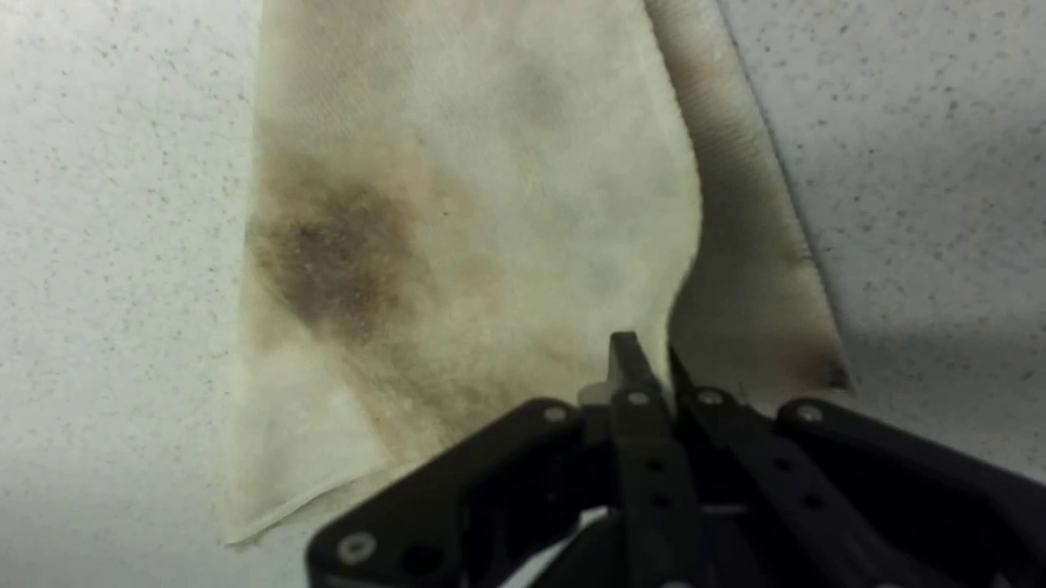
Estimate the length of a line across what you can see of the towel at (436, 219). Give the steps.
True size ≈ 19.0 cm
Opposite edges: (243, 273), (764, 130)
Apparent size = sqrt((764 - 243)^2 + (273 - 130)^2) = 540 px
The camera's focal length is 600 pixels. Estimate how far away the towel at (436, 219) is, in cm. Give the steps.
Depth = focal length * true size / apparent size = 600 * 19.0 / 540 = 21.1 cm
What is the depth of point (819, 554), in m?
0.076
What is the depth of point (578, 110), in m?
0.180
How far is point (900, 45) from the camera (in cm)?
15.8
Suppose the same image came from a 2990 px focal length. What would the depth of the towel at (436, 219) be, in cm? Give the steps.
Depth = focal length * true size / apparent size = 2990 * 19.0 / 540 = 105.2 cm
